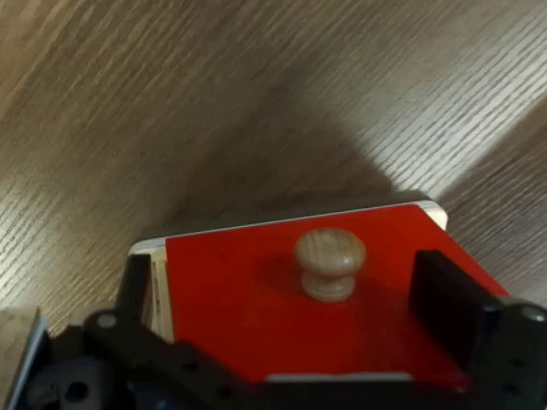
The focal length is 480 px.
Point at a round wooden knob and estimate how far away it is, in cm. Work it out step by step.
Location: (328, 260)
Edge pixels: (330, 228), (330, 302)
Size in pixels = 302 - 228 = 74 px
True size ≈ 2.5 cm
Distance = focal length × true size / size in pixels = 480 × 2.5 / 74 = 16.2 cm
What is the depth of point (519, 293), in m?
0.257
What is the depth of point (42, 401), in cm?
10.9
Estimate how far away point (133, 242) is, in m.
0.223
